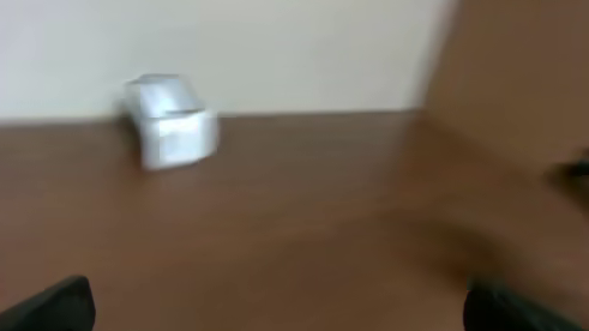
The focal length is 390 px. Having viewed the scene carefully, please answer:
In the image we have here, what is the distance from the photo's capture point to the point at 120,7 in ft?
1.744

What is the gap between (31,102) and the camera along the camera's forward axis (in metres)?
0.518

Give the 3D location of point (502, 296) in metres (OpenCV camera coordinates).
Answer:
(0.043, 0.027, 0.083)

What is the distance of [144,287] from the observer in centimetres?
31.1

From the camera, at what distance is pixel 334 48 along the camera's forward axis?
0.804 meters

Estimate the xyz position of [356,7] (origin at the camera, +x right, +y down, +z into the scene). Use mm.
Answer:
(125, -319, 787)

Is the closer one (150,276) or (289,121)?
(150,276)

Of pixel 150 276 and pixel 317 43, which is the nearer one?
pixel 150 276

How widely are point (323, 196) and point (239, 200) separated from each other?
0.122m

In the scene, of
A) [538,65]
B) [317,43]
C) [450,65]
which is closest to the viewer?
[317,43]

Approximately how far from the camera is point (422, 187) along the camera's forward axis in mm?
632

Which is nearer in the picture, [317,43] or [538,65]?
[317,43]

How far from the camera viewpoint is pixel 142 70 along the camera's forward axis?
595mm

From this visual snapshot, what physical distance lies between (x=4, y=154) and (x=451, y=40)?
1019mm

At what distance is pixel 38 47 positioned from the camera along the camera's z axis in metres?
0.498

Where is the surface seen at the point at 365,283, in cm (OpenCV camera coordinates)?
(7.0, 11.7, 39.0)

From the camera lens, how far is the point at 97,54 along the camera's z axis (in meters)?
0.545

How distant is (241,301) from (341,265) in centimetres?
12.2

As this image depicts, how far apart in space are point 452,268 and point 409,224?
80mm

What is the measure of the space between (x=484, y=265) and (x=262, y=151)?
32.9 cm

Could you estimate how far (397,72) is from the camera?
0.966 meters

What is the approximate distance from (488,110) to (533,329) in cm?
105.6

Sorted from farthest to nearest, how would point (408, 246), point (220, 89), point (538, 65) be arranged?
point (538, 65), point (220, 89), point (408, 246)
